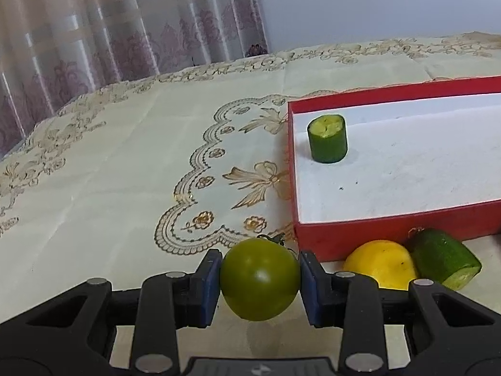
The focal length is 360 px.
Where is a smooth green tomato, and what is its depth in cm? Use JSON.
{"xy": [259, 280], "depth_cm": 12.5}
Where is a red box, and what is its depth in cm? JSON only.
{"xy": [445, 225], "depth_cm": 19.3}
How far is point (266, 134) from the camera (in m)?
0.382
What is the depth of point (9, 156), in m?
0.514
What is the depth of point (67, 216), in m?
0.320
